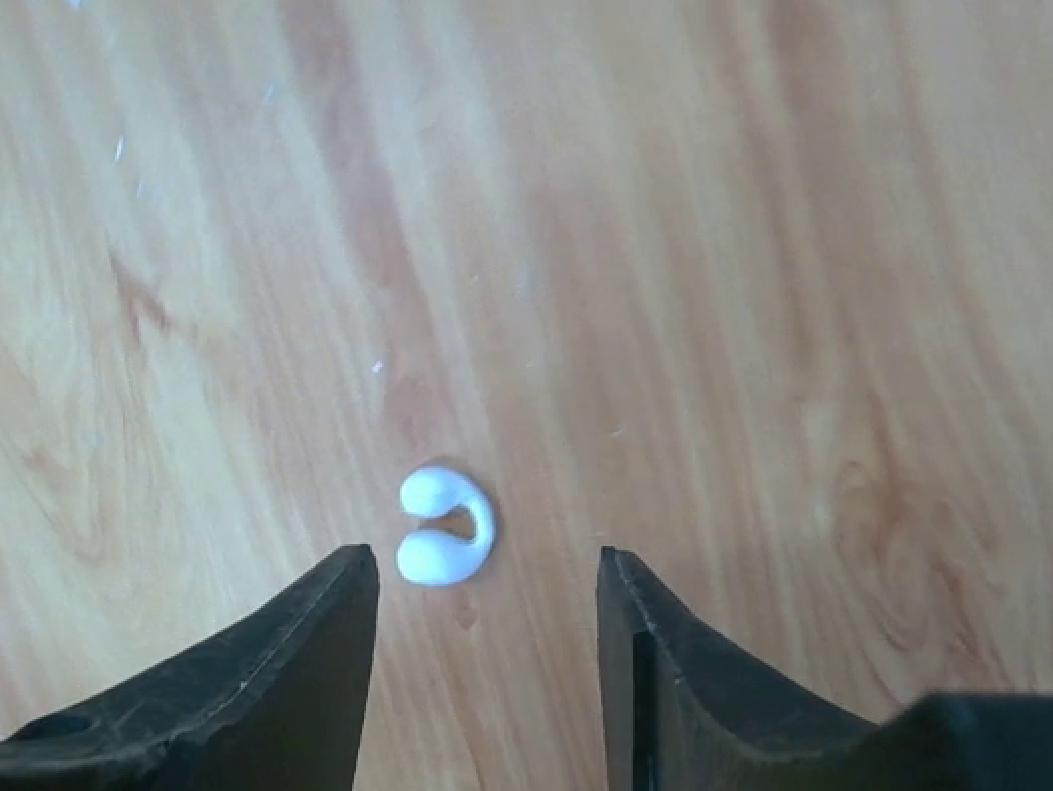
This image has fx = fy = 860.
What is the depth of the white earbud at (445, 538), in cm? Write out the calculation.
True size: about 2.8 cm
Edge pixels: (443, 584), (450, 468)
Apparent size = sqrt((450 - 443)^2 + (584 - 468)^2) = 116 px
Distance = focal length * true size / apparent size = 860 * 2.8 / 116 = 20.8 cm
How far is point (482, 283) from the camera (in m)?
0.201
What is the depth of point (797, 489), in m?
0.198
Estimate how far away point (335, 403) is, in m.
0.211
